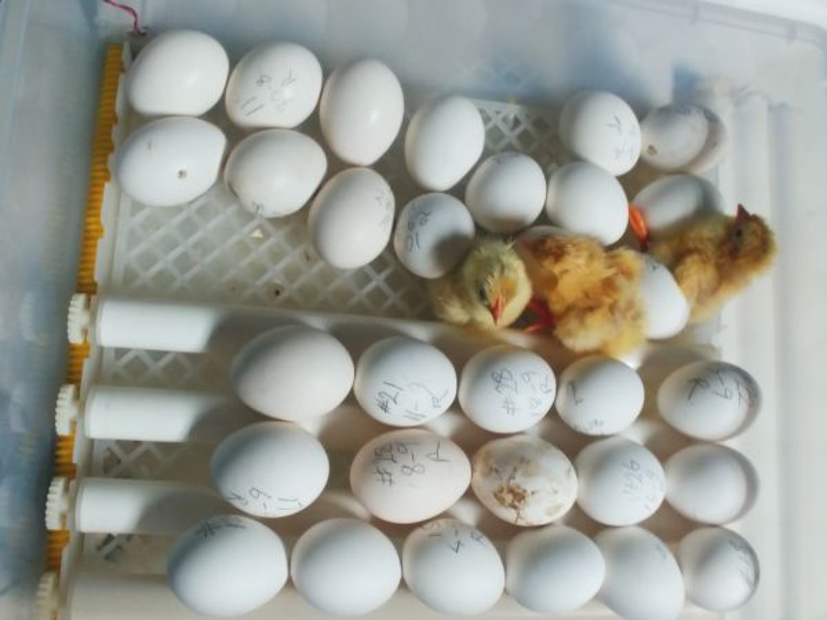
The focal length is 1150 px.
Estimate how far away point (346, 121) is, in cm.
59.0
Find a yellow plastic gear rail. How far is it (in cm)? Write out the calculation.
Pixel: (90, 261)
Opposite edges: (53, 571), (115, 46)
Apparent span = sqrt((115 - 53)**2 + (571 - 46)**2) = 529 px
Real span ~ 27.1 cm
Distance from the camera = focal length * real span / apparent span = 1150 * 27.1 / 529 = 58.9 cm
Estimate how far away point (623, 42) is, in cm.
68.3
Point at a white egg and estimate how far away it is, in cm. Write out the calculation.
Pixel: (292, 374)
Opposite edges: (230, 375), (353, 371)
Apparent span = sqrt((353 - 230)**2 + (375 - 371)**2) = 123 px
Real span ~ 5.8 cm
Distance from the camera = focal length * real span / apparent span = 1150 * 5.8 / 123 = 54.2 cm
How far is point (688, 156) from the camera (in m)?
0.65
